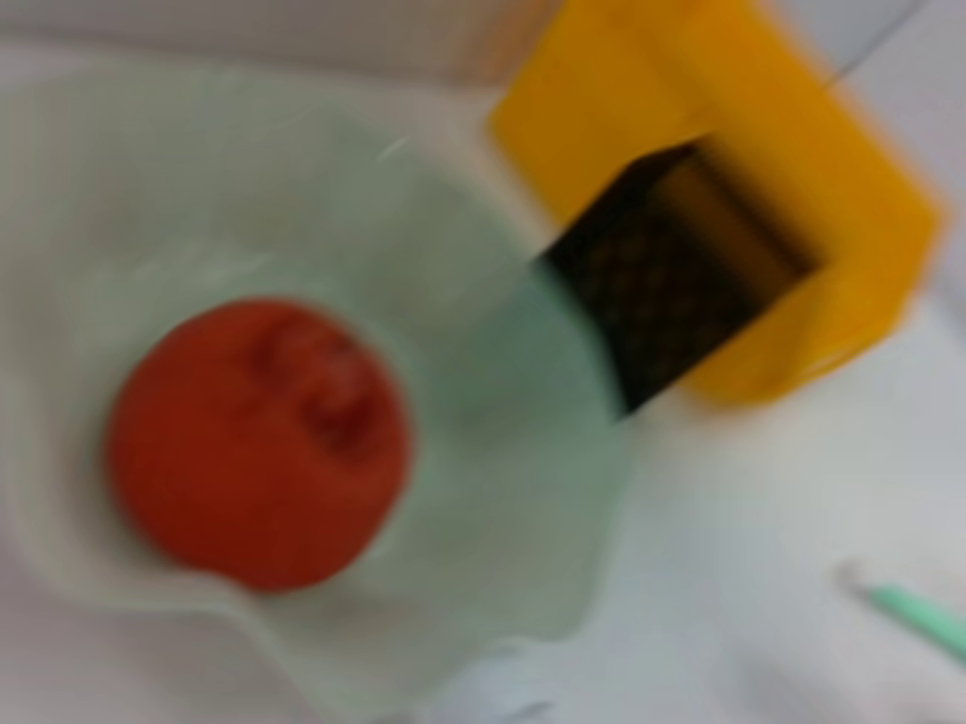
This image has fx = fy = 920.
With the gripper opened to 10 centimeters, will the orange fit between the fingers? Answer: yes
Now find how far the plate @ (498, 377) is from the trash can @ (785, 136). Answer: 27.2 centimeters
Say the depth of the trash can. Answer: 51.9 centimeters
